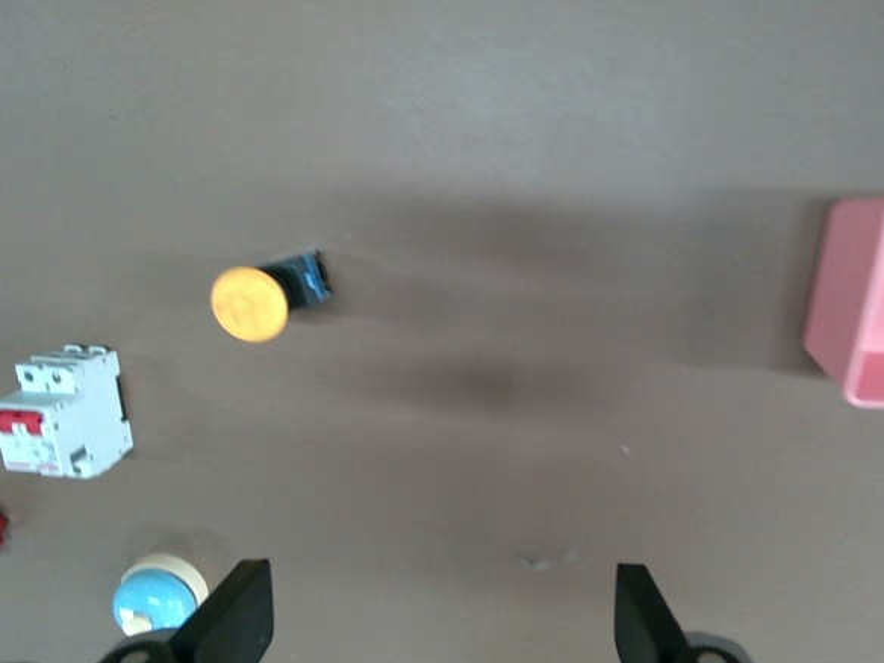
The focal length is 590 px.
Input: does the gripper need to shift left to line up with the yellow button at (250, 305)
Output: Yes.
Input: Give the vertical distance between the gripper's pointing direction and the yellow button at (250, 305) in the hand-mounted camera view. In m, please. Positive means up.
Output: 0.075
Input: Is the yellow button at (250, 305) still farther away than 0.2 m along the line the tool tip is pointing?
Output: No.
